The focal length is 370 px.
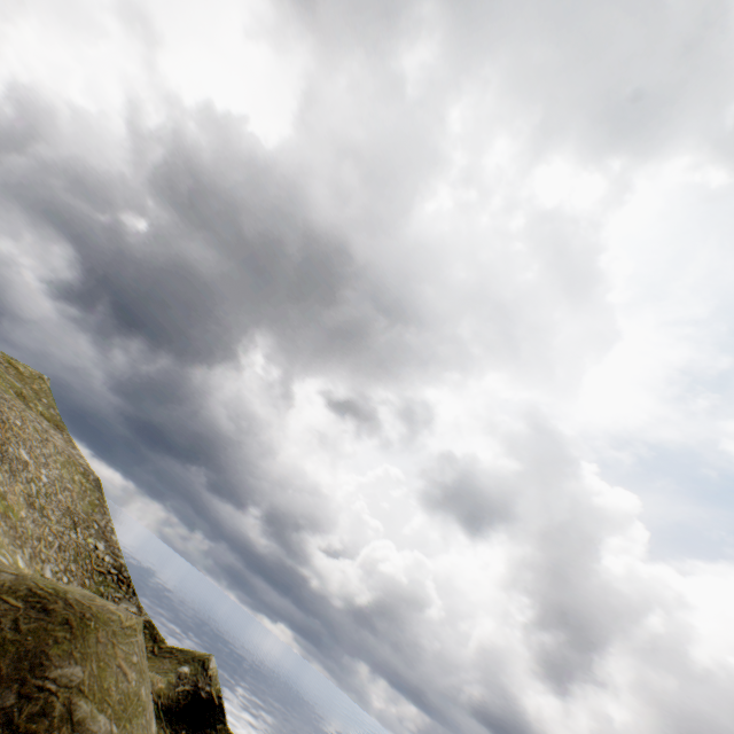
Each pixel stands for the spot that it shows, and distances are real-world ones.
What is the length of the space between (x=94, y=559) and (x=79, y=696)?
32.1 meters

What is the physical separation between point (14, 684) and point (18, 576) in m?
6.32

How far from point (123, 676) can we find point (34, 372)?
69.2 metres

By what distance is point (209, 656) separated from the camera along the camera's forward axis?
34.9m

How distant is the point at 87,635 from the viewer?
16.5 meters

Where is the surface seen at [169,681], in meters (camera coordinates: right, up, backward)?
(-16.64, -26.47, -30.86)

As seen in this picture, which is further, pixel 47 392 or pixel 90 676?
pixel 47 392

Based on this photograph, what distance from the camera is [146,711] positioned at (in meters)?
17.6

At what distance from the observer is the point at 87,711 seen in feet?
47.4

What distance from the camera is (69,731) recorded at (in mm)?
13445

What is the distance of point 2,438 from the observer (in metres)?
34.8

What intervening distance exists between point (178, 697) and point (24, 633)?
898 inches

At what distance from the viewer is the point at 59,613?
16.4 meters

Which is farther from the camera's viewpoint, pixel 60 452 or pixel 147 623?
pixel 60 452

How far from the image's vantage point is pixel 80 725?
13.9 meters

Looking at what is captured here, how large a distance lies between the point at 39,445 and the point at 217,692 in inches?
1264

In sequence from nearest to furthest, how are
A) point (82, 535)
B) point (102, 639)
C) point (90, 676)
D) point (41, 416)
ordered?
point (90, 676) < point (102, 639) < point (82, 535) < point (41, 416)

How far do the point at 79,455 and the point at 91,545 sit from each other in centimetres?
1837

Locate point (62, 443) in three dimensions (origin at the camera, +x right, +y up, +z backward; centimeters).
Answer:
(-4250, -1064, -5122)

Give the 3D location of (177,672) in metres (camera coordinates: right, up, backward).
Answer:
(-16.49, -26.55, -31.88)

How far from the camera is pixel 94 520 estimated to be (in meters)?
43.8

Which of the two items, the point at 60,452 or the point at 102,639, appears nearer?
the point at 102,639

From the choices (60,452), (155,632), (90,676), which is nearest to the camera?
(90,676)
